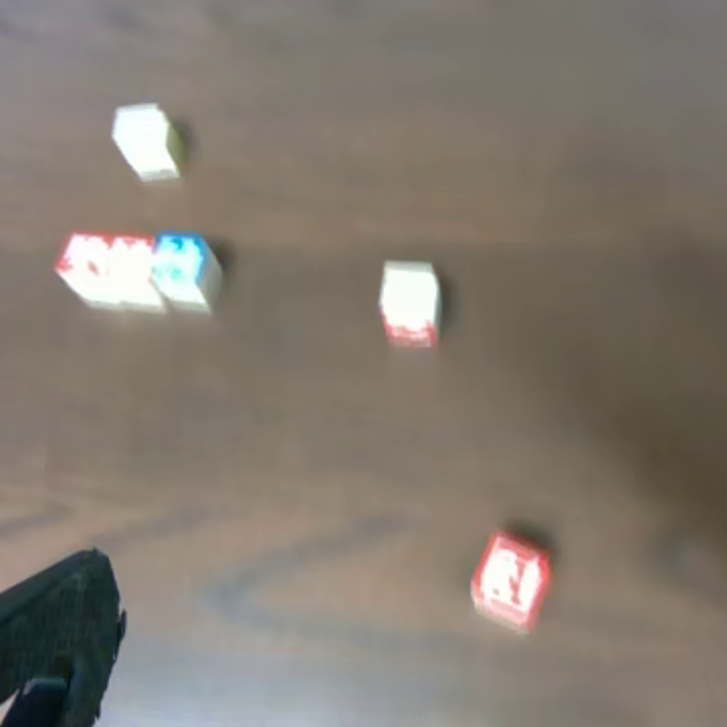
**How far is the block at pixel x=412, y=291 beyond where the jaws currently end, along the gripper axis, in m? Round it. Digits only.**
0.30

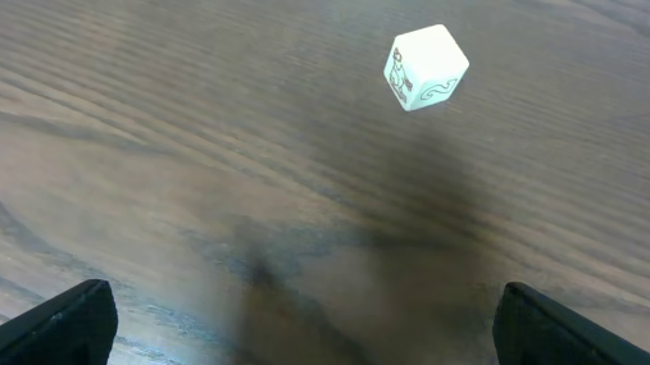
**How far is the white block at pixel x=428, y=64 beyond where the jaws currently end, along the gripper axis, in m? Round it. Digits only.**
0.14

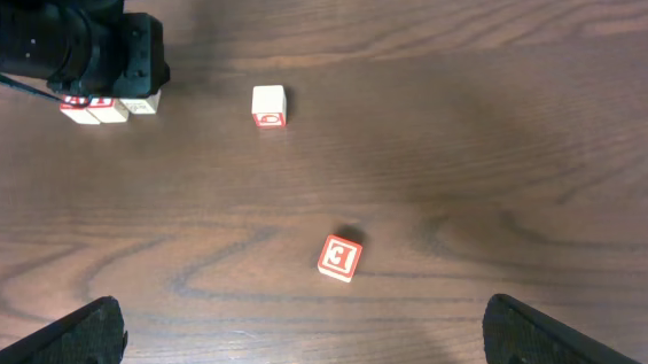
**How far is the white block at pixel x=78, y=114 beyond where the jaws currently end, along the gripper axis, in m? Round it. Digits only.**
0.32

